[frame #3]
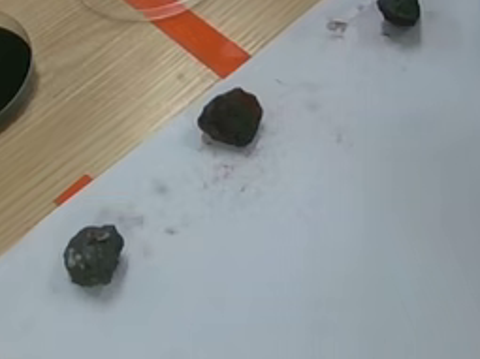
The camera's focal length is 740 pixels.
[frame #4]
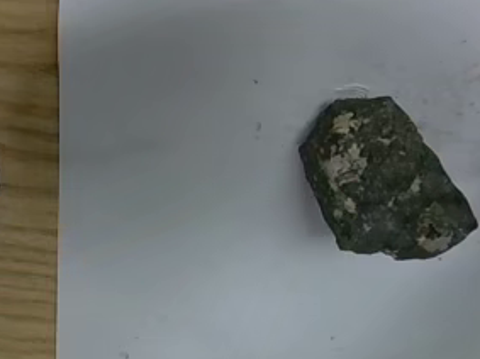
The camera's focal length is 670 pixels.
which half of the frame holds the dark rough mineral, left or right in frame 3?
Left
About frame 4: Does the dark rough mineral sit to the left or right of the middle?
Right
